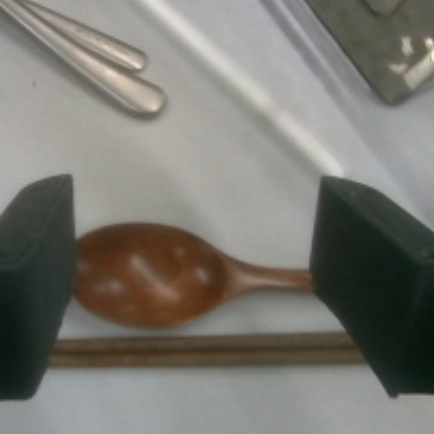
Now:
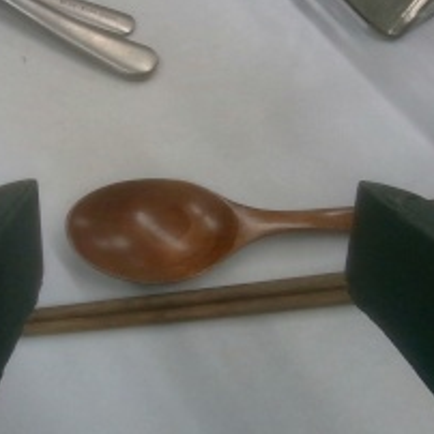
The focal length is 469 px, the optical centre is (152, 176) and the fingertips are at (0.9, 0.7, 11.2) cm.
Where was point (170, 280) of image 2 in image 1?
[157, 327]
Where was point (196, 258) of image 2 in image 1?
[183, 307]
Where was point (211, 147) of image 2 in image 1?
[209, 195]
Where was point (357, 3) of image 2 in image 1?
[363, 65]
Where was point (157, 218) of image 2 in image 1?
[150, 261]
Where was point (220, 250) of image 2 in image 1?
[207, 300]
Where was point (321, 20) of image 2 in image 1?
[327, 78]
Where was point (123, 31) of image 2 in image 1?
[135, 67]
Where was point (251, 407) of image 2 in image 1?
out of view
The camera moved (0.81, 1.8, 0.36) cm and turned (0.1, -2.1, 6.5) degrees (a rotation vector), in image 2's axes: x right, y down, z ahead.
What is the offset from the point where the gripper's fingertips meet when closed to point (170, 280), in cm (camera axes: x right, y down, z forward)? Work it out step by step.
Match in image 1: (157, 327)
Lens distortion: small
Corrected for the turn = (157, 327) rotated by (-0.1, 2.1, -6.5) degrees = (191, 326)
Parallax in y = 326 - 280 = 46 px
Pixels from centre = 326 - 176 = 150 px
Depth = (focal length * move down - pixels from centre * move ahead) / parallax = (469 * 1.8 - 150 * 0.36) / 46 = (844.2 - 54) / 46 = 790.2 / 46 = 17.2 cm
Right of the camera = (x - centre x) * depth / focal length = (170 - 152) * 17.2 / 469 = 0.7 cm
Down from the camera = (y - centre y) * depth / focal length = (280 - 176) * 17.2 / 469 = 3.8 cm
Offset = (right, down, depth) - fingertips = (0.7, 3.8, 17.2) - (0.9, 0.7, 11.2) = (-0.2, 3.1, 6.0) cm
Between the fingers? no
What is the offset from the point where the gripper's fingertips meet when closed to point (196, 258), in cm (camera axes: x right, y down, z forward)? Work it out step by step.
Match in image 1: (183, 307)
Lens distortion: small
Corrected for the turn = (183, 307) rotated by (-0.1, 2.1, -6.5) degrees = (215, 303)
Parallax in y = 303 - 258 = 45 px
Pixels from centre = 303 - 176 = 127 px
Depth = (focal length * move down - pixels from centre * move ahead) / parallax = (469 * 1.8 - 127 * 0.36) / 45 = (844.2 - 45.72) / 45 = 798.48 / 45 = 17.7 cm
Right of the camera = (x - centre x) * depth / focal length = (196 - 152) * 17.7 / 469 = 1.7 cm
Down from the camera = (y - centre y) * depth / focal length = (258 - 176) * 17.7 / 469 = 3.1 cm
Offset = (right, down, depth) - fingertips = (1.7, 3.1, 17.7) - (0.9, 0.7, 11.2) = (0.8, 2.4, 6.5) cm
Between the fingers? no
